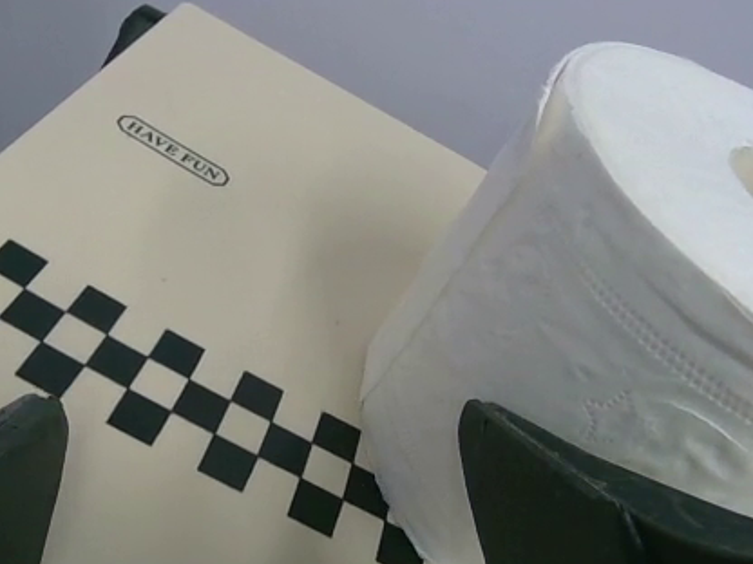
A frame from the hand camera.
Operator: Relative to the hand, does the bare white paper towel roll fall on the left or right?
Robot: Right.
